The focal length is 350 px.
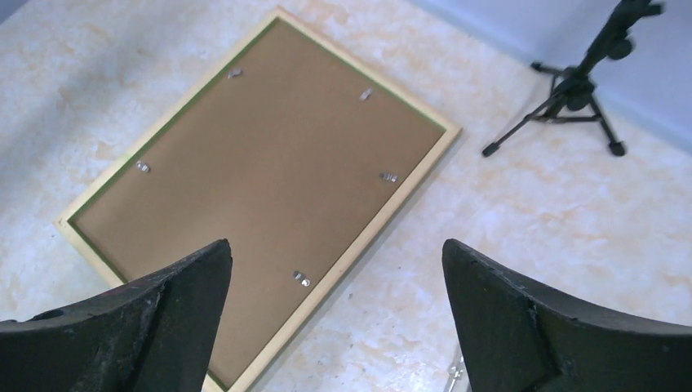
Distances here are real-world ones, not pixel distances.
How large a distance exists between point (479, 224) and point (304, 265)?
221mm

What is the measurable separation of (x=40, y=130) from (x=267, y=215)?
1.259 feet

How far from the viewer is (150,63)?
0.54 meters

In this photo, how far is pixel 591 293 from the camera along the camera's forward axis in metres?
0.41

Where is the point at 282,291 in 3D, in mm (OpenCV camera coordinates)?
(-75, 111, 418)

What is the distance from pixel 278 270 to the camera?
42.6cm

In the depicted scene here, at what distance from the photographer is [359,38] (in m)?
0.53

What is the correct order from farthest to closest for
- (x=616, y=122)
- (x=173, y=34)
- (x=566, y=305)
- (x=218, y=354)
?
(x=173, y=34), (x=616, y=122), (x=218, y=354), (x=566, y=305)

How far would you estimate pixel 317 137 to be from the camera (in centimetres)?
47.3

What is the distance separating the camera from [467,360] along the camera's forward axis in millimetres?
119

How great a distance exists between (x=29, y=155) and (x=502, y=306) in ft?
2.16

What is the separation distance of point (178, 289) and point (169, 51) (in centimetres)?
56.0

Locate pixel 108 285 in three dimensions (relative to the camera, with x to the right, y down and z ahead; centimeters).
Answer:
(-30.5, 11.1, 44.6)

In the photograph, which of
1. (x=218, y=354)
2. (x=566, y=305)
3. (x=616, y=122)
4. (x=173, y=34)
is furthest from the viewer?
(x=173, y=34)

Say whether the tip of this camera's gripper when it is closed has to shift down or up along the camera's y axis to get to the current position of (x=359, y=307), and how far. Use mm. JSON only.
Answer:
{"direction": "down", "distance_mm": 109}

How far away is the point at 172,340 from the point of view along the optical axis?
0.10 m

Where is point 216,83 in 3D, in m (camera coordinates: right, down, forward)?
(-0.188, -0.167, 0.510)

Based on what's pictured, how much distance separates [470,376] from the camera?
117 millimetres

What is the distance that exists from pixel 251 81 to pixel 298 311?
1.066 ft

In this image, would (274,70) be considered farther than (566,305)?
Yes

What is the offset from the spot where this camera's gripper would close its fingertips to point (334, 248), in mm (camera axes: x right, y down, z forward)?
(-11, 40, 280)

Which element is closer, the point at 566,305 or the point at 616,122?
the point at 566,305

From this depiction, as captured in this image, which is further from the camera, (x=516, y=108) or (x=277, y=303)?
(x=516, y=108)

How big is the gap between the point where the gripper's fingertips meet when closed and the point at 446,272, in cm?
4.6

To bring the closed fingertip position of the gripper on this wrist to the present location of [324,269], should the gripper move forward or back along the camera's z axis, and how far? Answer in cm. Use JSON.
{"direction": "forward", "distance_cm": 27.4}

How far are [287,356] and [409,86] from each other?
1.266ft

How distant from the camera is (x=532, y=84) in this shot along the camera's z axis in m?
0.49
